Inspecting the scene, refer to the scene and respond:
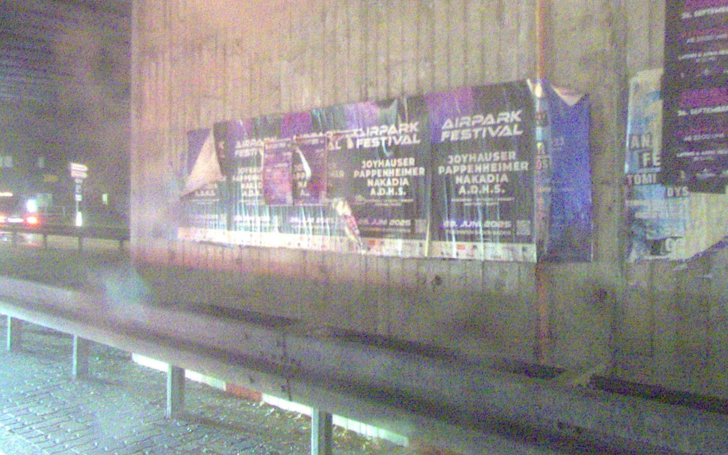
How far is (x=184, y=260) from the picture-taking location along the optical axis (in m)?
4.55

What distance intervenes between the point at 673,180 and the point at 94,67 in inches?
642

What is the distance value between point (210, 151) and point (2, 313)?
4909mm

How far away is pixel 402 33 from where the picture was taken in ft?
10.5

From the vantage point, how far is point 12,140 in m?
56.4

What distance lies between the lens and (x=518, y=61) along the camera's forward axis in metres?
2.78

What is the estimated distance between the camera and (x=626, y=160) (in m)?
2.49

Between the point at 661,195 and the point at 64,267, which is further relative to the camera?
the point at 64,267

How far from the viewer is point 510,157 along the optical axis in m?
2.80

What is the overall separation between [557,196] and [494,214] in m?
0.31

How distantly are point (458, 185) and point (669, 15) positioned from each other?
3.86 ft

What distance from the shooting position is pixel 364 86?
11.2 ft

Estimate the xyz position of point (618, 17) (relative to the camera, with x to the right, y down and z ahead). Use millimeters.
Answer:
(1086, -868, 2486)

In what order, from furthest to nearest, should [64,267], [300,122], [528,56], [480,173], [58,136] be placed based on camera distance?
[58,136] → [64,267] → [300,122] → [480,173] → [528,56]

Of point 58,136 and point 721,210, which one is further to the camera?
point 58,136

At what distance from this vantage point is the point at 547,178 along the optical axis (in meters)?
2.72

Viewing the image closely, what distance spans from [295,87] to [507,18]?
1467 millimetres

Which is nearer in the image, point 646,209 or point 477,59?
point 646,209

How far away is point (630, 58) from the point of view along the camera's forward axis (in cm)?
244

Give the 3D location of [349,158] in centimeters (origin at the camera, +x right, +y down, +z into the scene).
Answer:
(-8, -39, 346)

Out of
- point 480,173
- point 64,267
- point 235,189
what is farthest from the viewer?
point 64,267

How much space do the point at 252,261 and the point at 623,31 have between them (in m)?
2.63

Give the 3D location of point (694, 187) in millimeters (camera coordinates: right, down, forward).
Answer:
(1294, -155, 2317)
